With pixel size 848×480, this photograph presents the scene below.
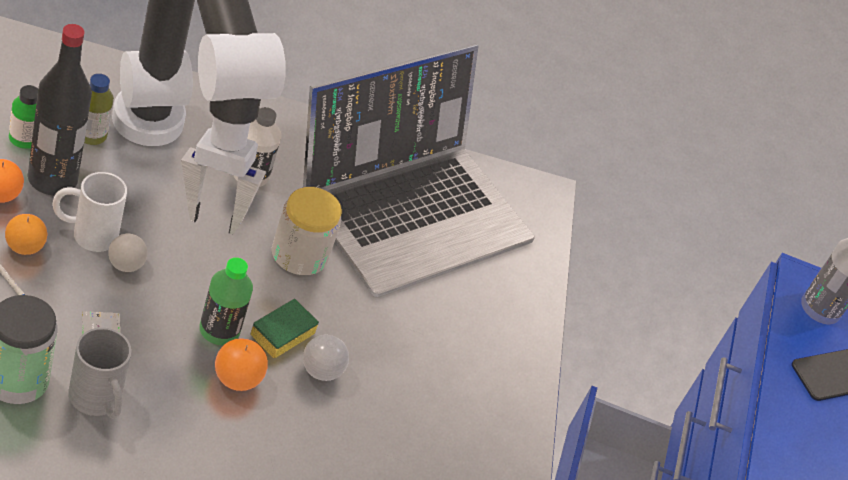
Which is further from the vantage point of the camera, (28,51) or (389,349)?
(28,51)

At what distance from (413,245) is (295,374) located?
0.333 metres

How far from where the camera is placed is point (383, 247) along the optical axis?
8.374 ft

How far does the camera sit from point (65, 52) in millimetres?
2282

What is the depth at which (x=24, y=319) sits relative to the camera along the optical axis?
2.124 m

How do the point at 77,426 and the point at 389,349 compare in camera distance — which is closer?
the point at 77,426

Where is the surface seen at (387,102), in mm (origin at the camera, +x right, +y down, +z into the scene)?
(-58, -219, 2583)

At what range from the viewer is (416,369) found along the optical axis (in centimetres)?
242.2

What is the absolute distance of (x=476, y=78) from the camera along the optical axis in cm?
394.4

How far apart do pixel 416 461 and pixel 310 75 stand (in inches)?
65.39

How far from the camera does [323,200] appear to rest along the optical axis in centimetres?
244.2

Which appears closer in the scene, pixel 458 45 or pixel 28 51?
pixel 28 51

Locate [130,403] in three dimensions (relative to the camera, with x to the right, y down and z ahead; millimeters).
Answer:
(-407, 227, 2247)

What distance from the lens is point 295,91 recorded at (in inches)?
147.40

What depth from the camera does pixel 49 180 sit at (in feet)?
7.992

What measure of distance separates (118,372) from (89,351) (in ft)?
0.258

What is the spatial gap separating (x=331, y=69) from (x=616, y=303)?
2.889 ft
